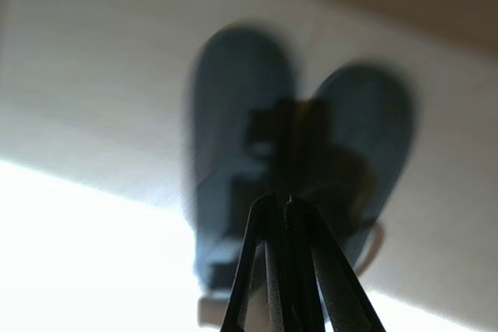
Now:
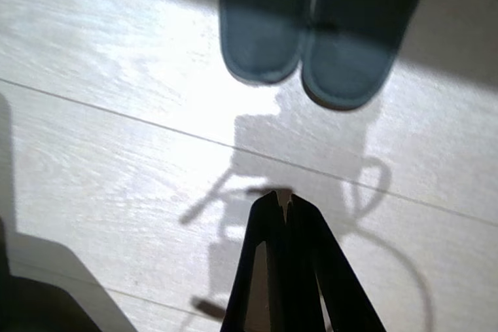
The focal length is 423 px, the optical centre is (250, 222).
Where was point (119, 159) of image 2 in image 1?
out of view
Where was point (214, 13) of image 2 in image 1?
[196, 225]
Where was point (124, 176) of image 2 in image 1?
out of view
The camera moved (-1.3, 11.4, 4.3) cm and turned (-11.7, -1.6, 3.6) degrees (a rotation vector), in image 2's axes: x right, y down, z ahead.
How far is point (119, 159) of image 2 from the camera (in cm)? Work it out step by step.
In image 1: out of view, so can't triangulate
Estimated depth ≈ 44.1 cm
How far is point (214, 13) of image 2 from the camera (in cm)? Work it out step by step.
In image 1: (196, 225)
Lens distortion: small
Without the rotation = (196, 225) rotated by (11.7, 1.6, -3.6) degrees = (205, 141)
Parallax in y = 141 - 13 = 128 px
Pixels from centre = 141 - 222 = -81 px
Depth = (focal length · move down - pixels from centre · move ahead) / parallax = (423 · 11.4 - (-81) · 4.3) / 128 = (4822.2 - (-348.3)) / 128 = 5170.5 / 128 = 40.4 cm
